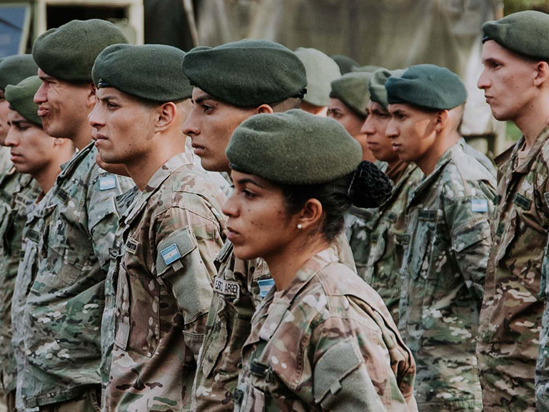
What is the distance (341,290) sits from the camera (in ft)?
19.1

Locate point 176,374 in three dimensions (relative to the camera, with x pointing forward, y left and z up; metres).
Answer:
(7.61, 0.33, -0.57)

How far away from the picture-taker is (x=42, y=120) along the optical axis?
9.65m

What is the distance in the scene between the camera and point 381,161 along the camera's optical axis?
40.4 ft

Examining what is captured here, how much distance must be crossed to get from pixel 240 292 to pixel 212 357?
8.9 inches

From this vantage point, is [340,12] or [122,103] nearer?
[122,103]

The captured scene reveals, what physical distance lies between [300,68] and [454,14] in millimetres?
10769

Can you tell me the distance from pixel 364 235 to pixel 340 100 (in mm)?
1200

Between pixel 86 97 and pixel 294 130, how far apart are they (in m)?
3.78

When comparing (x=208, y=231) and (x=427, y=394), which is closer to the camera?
(x=208, y=231)

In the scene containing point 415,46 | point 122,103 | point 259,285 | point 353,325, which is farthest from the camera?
point 415,46

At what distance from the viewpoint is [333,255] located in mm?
6063

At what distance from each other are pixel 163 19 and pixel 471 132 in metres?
3.37

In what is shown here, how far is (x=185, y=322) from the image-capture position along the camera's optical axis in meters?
7.40

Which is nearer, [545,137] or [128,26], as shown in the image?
[545,137]

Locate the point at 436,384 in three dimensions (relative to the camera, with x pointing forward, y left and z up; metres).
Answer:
(10.14, -0.73, -0.80)

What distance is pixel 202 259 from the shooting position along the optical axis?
24.4ft

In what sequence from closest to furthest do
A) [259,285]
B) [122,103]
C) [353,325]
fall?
[353,325] < [259,285] < [122,103]

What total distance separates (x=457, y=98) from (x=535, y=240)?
6.15ft

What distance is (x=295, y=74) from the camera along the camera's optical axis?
785cm

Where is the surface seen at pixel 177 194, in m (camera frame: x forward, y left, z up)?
(7.69, 0.33, 0.04)

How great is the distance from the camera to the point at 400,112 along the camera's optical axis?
11.1m

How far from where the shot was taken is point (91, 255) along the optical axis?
9088 millimetres
